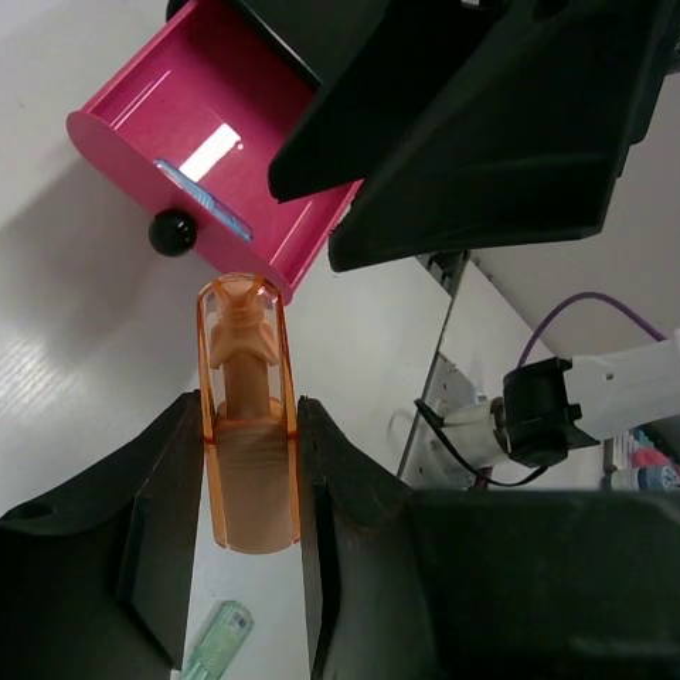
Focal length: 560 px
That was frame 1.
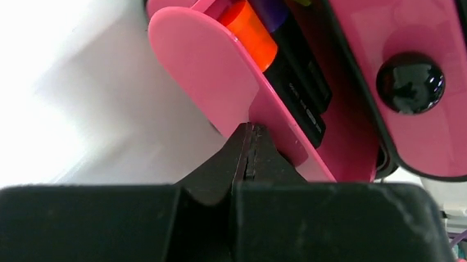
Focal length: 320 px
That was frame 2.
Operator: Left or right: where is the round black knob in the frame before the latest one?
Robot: Left.
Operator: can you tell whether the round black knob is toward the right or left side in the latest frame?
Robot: Right.
